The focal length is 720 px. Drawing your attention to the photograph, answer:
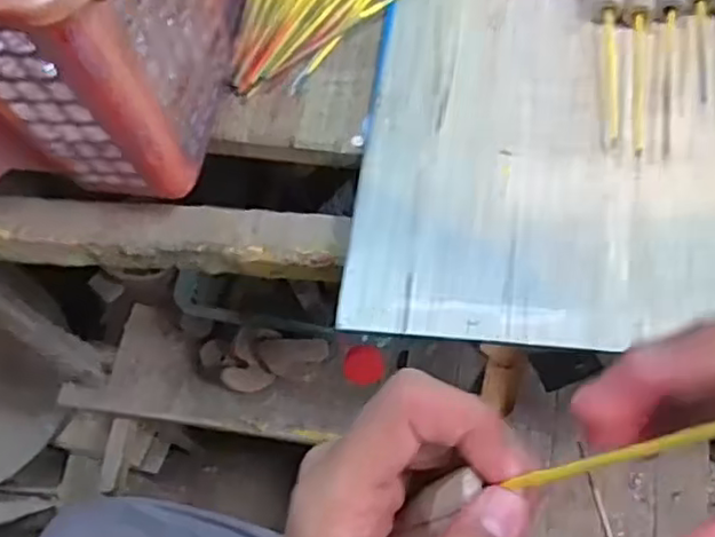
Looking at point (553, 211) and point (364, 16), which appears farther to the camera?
point (364, 16)

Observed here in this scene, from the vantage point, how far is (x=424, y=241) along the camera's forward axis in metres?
0.413

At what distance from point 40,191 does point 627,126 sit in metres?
0.370

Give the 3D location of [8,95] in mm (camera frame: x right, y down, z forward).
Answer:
(-163, -80, 378)

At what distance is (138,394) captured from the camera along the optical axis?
0.732 meters

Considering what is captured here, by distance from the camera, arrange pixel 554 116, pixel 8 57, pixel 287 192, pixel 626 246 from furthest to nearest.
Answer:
1. pixel 287 192
2. pixel 554 116
3. pixel 626 246
4. pixel 8 57

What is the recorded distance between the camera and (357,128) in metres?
0.459

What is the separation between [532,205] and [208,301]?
0.391 m

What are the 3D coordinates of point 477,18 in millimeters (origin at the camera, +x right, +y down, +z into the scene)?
(81, -161, 478)

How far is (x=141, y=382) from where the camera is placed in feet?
2.418

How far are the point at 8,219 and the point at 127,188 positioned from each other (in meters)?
0.092

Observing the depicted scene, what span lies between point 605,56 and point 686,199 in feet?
0.357

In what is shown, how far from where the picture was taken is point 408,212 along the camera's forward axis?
1.381 feet

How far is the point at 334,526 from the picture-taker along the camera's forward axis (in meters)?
0.198

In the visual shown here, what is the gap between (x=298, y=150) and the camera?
46.3cm

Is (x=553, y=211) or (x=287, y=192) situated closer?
(x=553, y=211)

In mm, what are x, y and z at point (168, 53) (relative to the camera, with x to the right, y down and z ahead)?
(-95, -110, 402)

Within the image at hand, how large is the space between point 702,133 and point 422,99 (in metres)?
0.170

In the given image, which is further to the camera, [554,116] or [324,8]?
[324,8]

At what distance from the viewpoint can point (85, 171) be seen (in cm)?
43.5

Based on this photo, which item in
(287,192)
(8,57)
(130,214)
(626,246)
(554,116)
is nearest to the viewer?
(8,57)

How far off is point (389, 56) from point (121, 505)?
15.78 inches

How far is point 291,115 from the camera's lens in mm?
471
